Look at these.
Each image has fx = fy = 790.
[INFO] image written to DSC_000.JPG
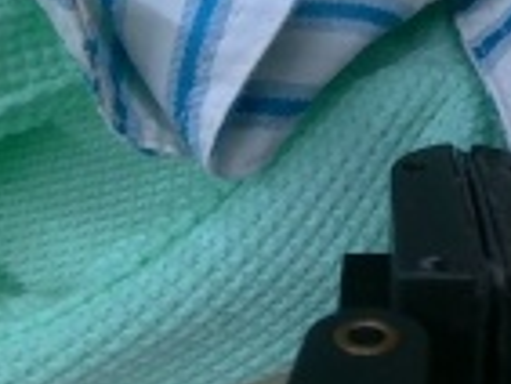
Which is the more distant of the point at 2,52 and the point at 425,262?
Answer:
point at 2,52
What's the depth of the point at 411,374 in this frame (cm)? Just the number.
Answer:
6.3
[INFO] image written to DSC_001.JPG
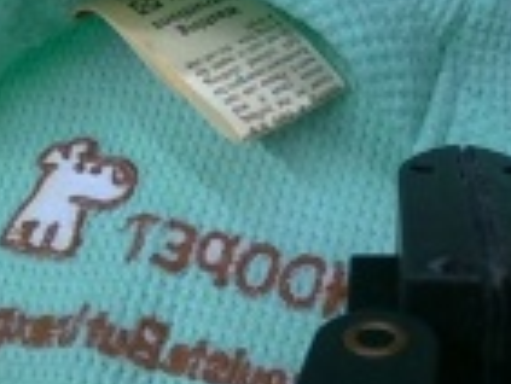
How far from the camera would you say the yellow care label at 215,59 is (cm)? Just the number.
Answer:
11.8
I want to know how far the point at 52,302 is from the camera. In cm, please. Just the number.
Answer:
13.5
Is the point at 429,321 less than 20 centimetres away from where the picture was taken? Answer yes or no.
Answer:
yes
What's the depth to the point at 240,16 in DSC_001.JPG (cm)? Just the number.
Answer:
12.5
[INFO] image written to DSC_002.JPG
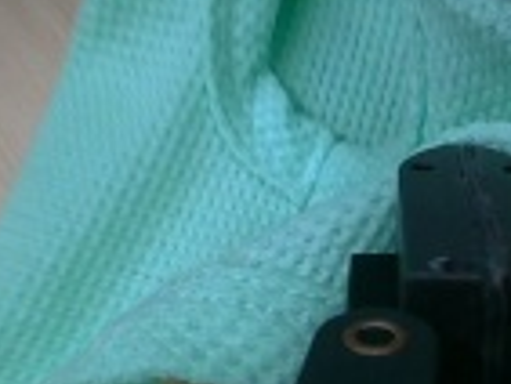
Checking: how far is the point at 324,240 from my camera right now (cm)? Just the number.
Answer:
9.8
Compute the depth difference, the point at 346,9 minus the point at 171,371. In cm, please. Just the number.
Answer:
3.7
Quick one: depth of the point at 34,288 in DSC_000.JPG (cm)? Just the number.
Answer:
10.9
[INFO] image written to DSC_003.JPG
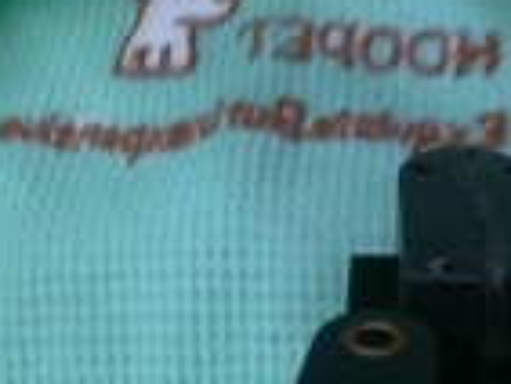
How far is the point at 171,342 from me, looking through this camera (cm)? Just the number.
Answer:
9.8
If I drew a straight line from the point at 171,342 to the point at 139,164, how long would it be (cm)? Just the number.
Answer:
2.7
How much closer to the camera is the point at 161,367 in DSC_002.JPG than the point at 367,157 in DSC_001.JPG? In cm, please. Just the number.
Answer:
2.0
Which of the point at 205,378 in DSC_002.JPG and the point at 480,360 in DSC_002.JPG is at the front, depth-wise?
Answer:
point at 480,360 in DSC_002.JPG
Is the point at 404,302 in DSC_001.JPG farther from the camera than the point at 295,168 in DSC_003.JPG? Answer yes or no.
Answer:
no
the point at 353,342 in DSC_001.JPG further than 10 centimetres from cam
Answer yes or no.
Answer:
no
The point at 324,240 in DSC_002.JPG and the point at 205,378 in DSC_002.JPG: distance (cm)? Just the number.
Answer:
2.1
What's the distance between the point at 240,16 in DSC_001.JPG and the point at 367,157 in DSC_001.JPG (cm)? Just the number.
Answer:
3.1
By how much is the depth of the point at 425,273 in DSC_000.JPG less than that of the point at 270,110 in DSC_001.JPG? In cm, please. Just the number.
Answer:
3.9
